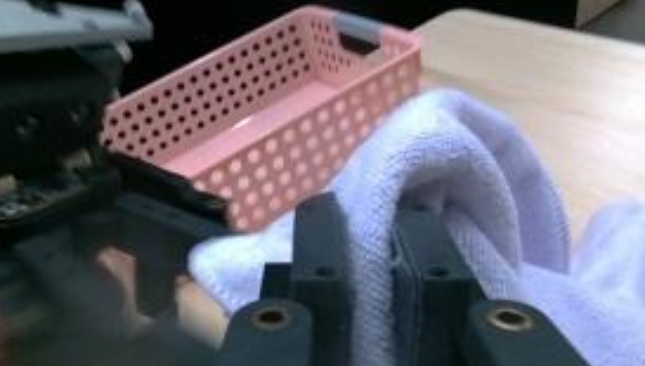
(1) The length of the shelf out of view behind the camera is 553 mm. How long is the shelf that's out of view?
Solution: The shelf is 553 mm long.
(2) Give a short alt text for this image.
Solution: Gripper holding a lavender cloth near a pink basket
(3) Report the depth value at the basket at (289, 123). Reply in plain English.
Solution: Estimated at 374 mm.
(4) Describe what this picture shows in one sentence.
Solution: A dark gripper is pinching a pale lavender cloth over a light wooden table, with a pink basket full of round holes behind it and other dark machinery on the left.
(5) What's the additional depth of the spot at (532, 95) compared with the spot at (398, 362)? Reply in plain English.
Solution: My estimate is 360 mm.
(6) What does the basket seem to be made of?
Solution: Plastic
